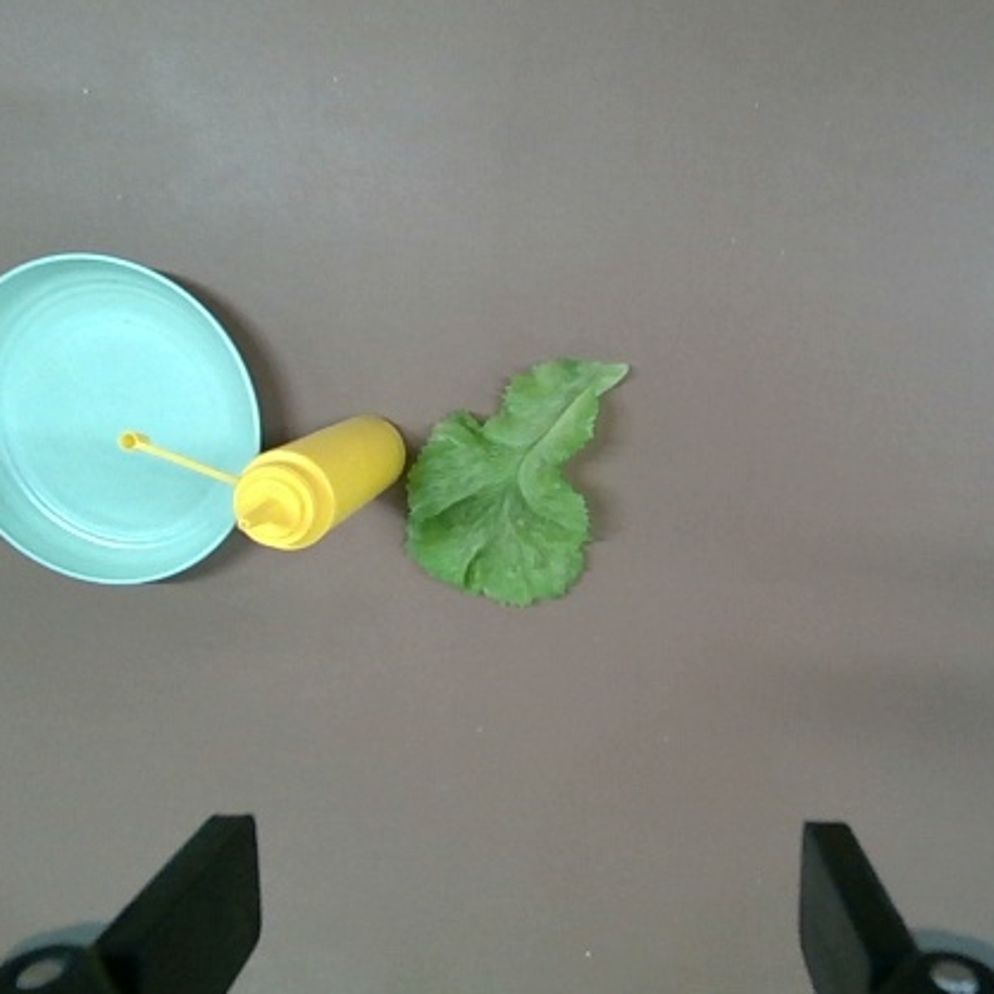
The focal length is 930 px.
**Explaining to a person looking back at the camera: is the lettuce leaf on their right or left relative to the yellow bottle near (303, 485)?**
Left.

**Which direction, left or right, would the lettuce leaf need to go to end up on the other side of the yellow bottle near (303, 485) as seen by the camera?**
Left.

